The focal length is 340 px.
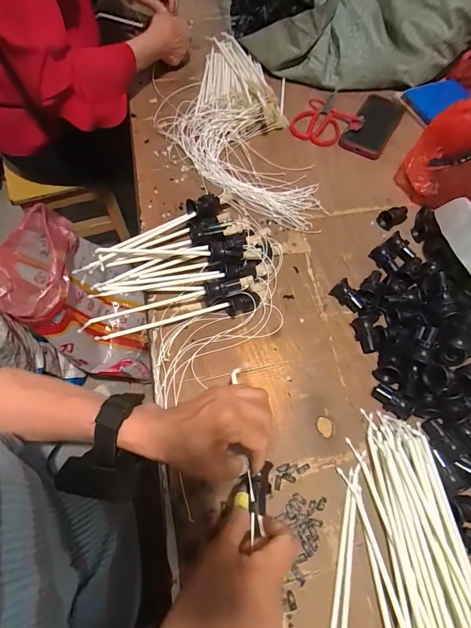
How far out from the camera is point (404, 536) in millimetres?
351

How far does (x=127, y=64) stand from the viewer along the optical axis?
1.998 ft

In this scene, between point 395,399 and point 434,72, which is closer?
point 395,399

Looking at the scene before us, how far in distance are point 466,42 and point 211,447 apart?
887mm

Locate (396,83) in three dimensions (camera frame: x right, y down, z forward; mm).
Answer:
(326, -466, 689)

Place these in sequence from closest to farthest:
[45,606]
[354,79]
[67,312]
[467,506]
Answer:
[45,606]
[467,506]
[354,79]
[67,312]

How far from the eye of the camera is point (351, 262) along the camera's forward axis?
52.3 centimetres

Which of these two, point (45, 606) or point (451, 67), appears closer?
point (45, 606)

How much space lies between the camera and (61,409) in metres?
0.292

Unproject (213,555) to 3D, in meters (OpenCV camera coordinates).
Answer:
(-0.018, 0.194, 0.271)

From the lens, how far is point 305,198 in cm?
56.4

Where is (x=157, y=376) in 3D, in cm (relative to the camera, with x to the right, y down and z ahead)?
(-9.6, 7.7, 41.7)

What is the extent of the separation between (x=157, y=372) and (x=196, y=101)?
501 millimetres

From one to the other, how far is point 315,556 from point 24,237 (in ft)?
2.859

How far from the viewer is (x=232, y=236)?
1.594ft

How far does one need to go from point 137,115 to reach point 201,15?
0.409 meters

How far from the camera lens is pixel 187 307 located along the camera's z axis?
467 millimetres

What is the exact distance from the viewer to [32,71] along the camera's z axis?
0.527 metres

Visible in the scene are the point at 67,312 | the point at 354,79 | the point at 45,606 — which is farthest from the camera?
the point at 67,312

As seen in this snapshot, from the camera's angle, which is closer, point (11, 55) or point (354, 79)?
point (11, 55)

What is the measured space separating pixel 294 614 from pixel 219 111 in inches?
27.94

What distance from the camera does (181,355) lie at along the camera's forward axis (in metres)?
0.435

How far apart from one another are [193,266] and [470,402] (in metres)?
0.393
